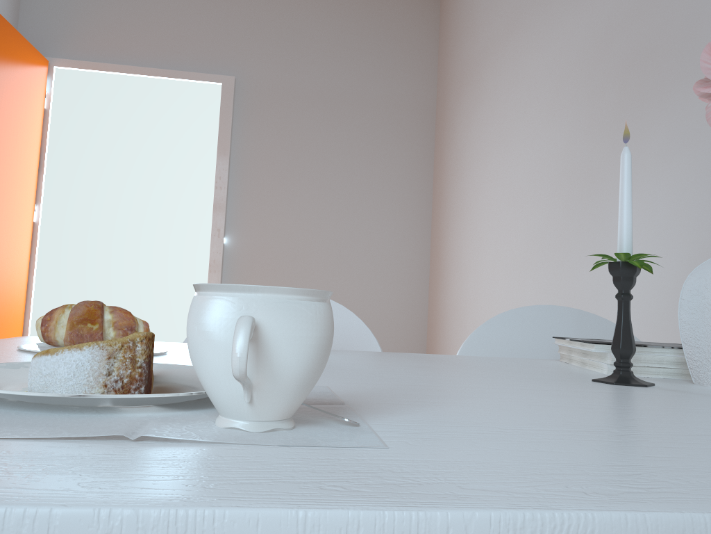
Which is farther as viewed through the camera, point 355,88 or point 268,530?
point 355,88

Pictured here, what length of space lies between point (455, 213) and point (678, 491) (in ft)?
9.25

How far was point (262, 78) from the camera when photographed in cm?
332

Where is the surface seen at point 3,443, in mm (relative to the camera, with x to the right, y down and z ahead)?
(-136, 75, 251)

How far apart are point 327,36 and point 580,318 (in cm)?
262

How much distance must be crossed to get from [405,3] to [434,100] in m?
0.58

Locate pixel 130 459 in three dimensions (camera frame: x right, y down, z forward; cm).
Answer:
(-8, 8, 24)

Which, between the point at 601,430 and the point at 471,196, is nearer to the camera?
the point at 601,430

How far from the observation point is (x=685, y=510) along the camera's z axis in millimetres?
208

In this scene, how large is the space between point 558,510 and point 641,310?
1484 mm

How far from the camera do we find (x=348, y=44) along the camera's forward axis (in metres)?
3.41

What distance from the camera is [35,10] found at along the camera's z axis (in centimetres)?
319

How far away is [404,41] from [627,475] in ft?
11.4

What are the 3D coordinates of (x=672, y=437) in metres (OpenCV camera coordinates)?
(0.19, 0.10, 0.35)

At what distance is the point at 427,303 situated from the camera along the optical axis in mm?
3352

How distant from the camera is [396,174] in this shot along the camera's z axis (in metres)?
3.39

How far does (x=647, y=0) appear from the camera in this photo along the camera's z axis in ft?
5.17

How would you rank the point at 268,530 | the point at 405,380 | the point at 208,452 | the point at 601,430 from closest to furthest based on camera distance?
the point at 268,530 → the point at 208,452 → the point at 601,430 → the point at 405,380

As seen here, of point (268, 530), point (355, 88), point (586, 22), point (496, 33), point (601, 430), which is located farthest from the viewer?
point (355, 88)

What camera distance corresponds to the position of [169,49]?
327cm

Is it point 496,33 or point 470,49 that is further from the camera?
point 470,49

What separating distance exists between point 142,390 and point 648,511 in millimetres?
265

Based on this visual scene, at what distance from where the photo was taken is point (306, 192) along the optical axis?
3308 millimetres
